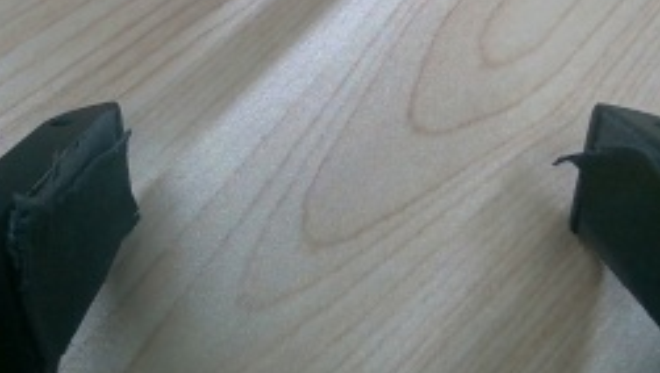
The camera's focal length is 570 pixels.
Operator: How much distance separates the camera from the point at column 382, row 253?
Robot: 10.1 centimetres
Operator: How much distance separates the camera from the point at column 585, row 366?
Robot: 9.6 centimetres
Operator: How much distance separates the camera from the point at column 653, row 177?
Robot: 7.7 centimetres
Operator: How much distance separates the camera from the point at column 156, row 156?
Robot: 10.6 centimetres
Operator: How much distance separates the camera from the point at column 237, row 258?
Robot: 10.0 centimetres
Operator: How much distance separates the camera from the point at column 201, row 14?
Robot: 11.7 centimetres
